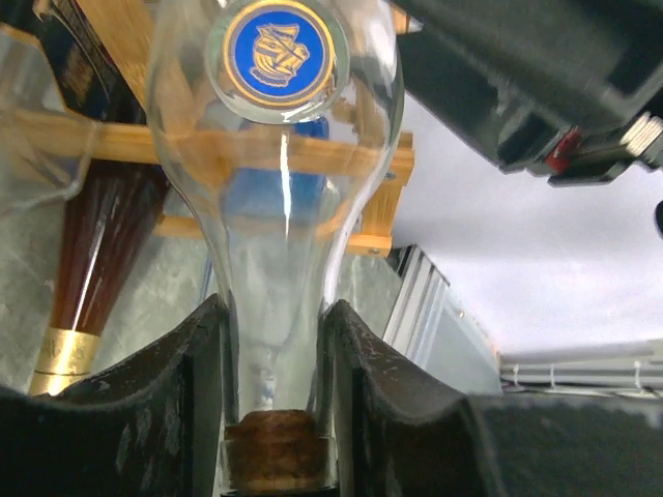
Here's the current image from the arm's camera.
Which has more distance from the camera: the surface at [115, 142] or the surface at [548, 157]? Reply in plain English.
It would be the surface at [115, 142].
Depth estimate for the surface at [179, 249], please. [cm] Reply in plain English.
Approximately 37.3 cm.
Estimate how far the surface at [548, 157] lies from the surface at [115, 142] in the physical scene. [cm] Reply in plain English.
Around 18.5 cm.
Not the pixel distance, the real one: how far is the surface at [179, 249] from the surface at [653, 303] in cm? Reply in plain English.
Just about 55.6 cm.
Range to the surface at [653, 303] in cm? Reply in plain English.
Maybe 56.3 cm.
